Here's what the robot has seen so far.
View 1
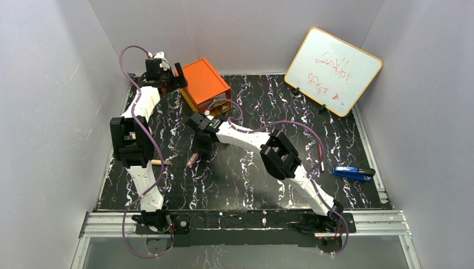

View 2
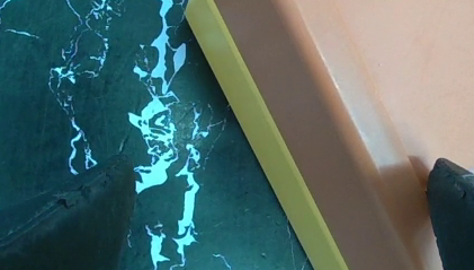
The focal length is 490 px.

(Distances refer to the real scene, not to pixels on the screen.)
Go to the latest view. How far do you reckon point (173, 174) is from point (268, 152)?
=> 0.084m
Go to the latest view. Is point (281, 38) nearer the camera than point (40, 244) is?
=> no
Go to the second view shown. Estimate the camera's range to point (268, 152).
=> 0.209m
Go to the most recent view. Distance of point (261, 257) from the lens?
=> 0.286m
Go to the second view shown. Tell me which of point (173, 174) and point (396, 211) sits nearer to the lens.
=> point (396, 211)
